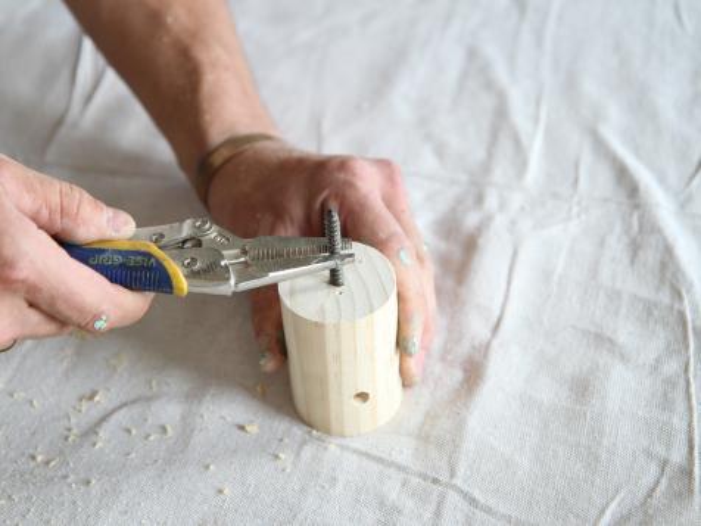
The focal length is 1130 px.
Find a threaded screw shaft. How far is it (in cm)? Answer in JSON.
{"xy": [333, 243], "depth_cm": 57.4}
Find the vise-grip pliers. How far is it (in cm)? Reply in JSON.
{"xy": [205, 260], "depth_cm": 57.7}
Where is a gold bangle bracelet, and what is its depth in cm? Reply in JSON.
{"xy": [223, 158], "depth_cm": 72.9}
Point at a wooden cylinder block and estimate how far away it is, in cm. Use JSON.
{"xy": [343, 345], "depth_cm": 57.9}
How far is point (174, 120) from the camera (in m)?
0.760
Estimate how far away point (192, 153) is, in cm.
75.0
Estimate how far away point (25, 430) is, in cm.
63.3
